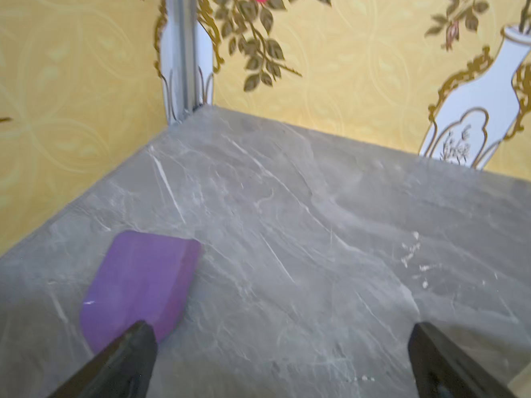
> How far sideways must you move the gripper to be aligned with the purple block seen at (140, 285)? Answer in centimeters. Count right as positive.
-10.8
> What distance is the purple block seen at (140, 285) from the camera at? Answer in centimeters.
21.2
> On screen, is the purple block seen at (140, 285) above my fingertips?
yes
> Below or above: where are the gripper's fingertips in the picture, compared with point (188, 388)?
above
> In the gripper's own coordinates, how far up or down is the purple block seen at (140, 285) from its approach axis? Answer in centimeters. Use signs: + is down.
7.4
